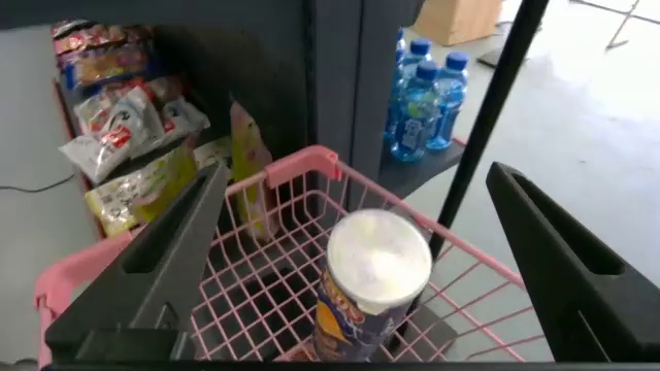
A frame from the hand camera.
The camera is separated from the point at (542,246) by 88 millimetres.
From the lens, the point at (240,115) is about 505 millimetres away.
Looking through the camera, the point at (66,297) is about 290 millimetres away.
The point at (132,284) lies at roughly 72 millimetres from the camera.
